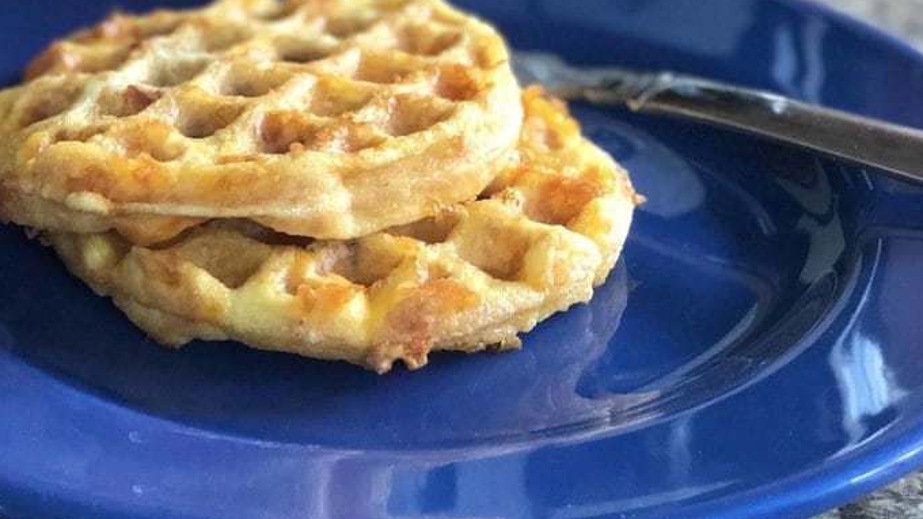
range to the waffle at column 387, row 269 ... 45 cm
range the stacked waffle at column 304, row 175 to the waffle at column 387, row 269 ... 2 cm
